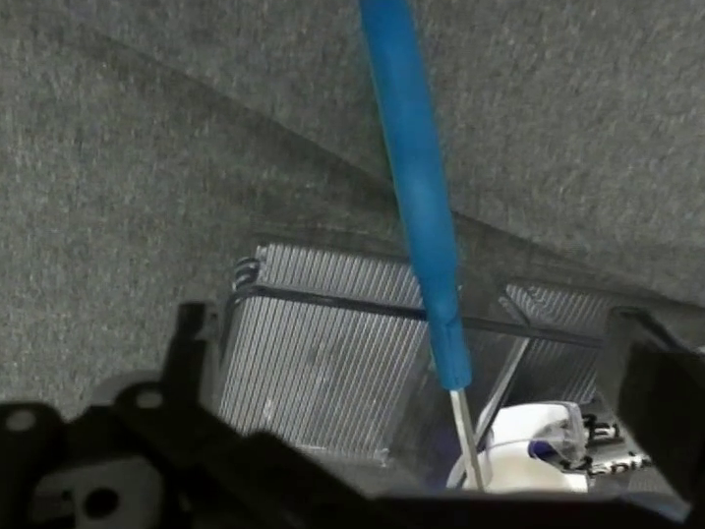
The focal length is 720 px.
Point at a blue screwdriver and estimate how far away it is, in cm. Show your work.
Pixel: (418, 162)
Edge pixels: (407, 243), (454, 234)
Span in the image = √((454 − 407)² + (243 − 234)²) = 48 px
Physical span ≈ 1.3 cm
Distance from the camera = focal length × physical span ÷ span in the image = 720 × 1.3 ÷ 48 = 19.5 cm
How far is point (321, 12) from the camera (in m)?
0.244
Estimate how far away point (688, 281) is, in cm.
31.1
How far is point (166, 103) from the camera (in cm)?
25.5
